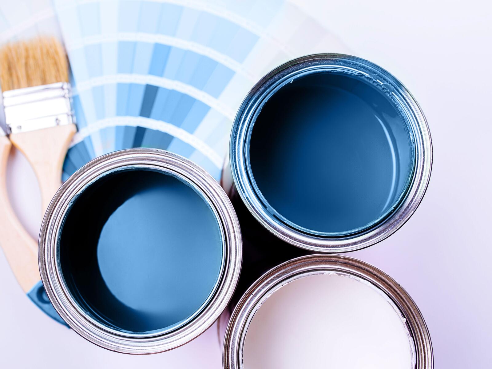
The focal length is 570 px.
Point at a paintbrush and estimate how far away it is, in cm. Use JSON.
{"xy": [38, 105], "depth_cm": 38.6}
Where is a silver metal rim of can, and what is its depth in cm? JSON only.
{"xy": [58, 279], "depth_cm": 29.7}
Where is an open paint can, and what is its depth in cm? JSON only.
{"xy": [328, 152], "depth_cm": 30.7}
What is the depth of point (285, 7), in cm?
40.0
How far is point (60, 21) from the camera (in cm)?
40.3
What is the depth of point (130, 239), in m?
0.32
